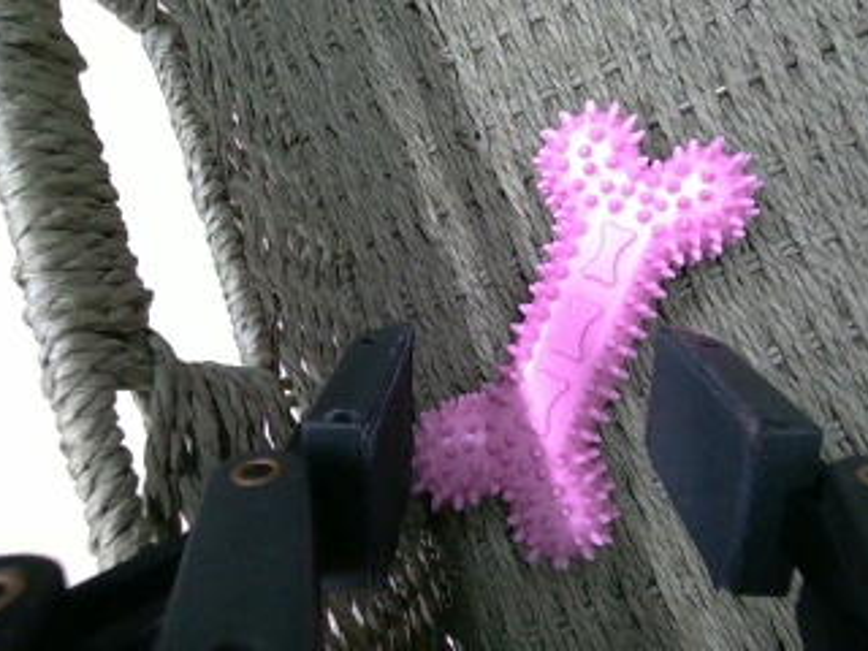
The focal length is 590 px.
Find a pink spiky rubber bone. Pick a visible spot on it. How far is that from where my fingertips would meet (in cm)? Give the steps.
Where the fingertips would meet: at (520, 359), depth ≈ 11.2 cm
Pink spiky rubber bone: at (649, 215), depth ≈ 14.7 cm
Ahead = object depth - fingertip depth = 14.7 - 11.2 = 3.5 cm
Right of the fingertips ≈ 3.5 cm
Down from the fingertips ≈ -3.4 cm
Straight-line distance = √(ahead² + right² + down²) = √(3.5² + 3.5² + (-3.4)²) = 6.0 cm
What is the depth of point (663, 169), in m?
0.148
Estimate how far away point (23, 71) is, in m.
0.083
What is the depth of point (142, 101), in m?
0.219
